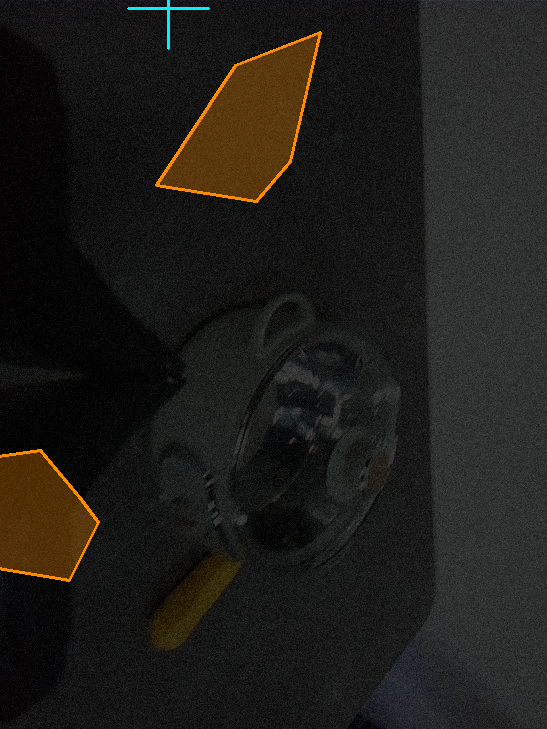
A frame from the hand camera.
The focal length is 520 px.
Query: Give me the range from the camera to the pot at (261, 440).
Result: about 599 mm
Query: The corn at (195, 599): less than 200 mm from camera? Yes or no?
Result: no
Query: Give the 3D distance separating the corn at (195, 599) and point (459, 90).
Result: about 705 mm
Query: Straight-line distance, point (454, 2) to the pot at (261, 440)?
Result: about 594 mm
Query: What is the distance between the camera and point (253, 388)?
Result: about 402 mm
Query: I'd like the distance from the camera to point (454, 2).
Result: about 646 mm
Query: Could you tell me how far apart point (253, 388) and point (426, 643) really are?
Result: about 1105 mm
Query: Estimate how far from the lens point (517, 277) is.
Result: about 731 mm
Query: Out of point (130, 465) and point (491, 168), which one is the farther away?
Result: point (491, 168)
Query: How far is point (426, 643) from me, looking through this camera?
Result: about 1230 mm
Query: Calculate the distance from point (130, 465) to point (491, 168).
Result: about 597 mm
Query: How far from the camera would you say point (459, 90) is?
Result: about 685 mm
